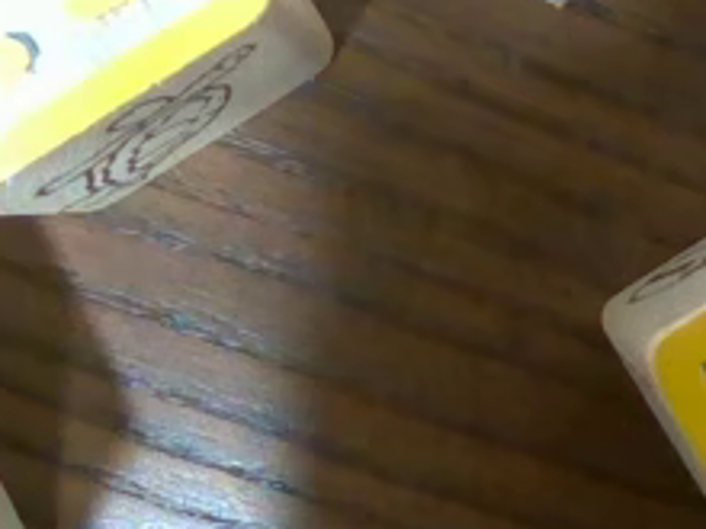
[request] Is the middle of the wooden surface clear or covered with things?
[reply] The middle of the wooden surface is clear.
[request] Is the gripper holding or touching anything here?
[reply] Nothing that can be seen
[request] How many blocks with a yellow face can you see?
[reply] There are two blocks with a yellow face.
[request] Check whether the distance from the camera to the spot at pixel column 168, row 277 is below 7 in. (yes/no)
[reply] Yes.
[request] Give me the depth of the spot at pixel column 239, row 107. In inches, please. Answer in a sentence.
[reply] I'd estimate 3.9 in.
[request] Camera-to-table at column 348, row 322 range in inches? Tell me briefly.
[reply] Depth: 4.2 in.
